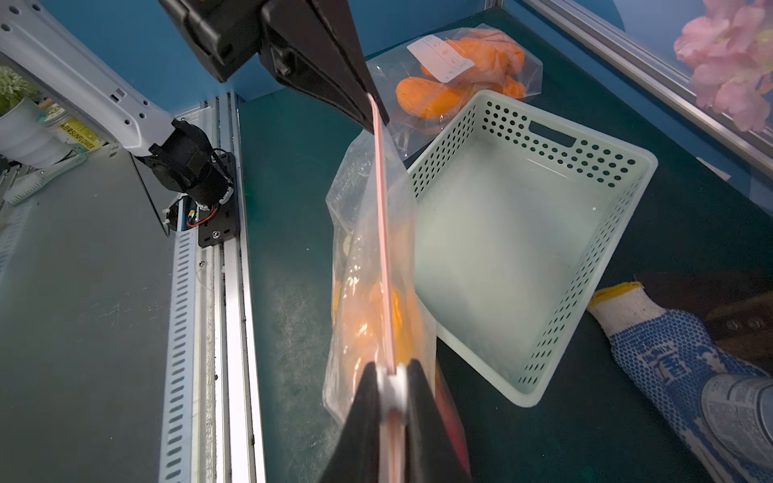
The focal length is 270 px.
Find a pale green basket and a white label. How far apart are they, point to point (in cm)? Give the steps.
Pale green basket: pixel (530, 186), depth ≈ 44.2 cm
White label: pixel (436, 54), depth ≈ 48.5 cm
Offset across the image ≈ 26.9 cm
Depth offset = 48.5 - 44.2 = 4.3 cm
Straight-line distance = √(offset across the image² + depth offset²) = √(26.9² + 4.3²) = 27.2 cm
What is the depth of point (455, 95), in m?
0.443
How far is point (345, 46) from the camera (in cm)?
13.9
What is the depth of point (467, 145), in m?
0.497
